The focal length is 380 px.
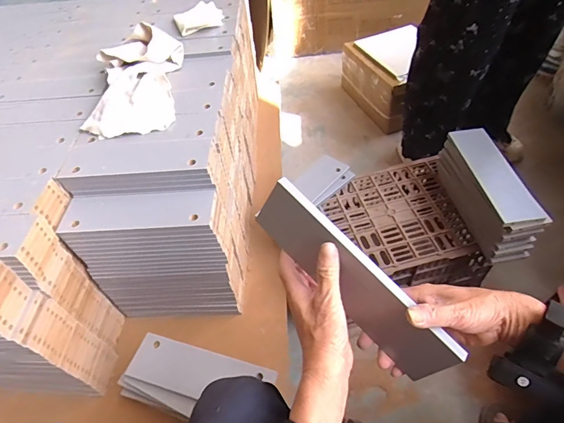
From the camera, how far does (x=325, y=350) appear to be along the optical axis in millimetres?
382

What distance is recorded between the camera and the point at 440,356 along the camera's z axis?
0.390 m

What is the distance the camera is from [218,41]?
0.911 metres

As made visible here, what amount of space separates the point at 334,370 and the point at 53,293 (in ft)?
1.657

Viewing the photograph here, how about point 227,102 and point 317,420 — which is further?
point 227,102

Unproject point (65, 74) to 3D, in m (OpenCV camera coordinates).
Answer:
(-0.494, -0.312, 0.858)

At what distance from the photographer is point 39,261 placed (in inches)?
23.49

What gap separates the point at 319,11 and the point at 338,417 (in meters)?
1.503

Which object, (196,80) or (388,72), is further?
(388,72)

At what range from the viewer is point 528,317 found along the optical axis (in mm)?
390

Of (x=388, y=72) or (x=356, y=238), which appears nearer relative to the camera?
(x=356, y=238)

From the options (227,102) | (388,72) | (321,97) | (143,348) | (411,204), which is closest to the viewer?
(143,348)

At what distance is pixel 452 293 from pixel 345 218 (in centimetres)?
47.9

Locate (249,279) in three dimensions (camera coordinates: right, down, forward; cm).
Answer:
(-7.9, 16.5, 90.9)

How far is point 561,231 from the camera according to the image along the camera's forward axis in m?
1.049

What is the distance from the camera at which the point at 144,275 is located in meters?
0.749

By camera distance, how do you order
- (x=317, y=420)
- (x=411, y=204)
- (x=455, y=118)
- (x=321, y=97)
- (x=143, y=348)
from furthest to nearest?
(x=321, y=97) → (x=455, y=118) → (x=411, y=204) → (x=143, y=348) → (x=317, y=420)

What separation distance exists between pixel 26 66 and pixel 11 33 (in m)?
0.229

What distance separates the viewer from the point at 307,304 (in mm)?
408

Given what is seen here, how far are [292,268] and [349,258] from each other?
0.082 metres

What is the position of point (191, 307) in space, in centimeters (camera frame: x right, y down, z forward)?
(-20.2, 21.5, 84.0)

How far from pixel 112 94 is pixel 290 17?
3.365ft

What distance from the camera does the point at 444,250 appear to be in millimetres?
801
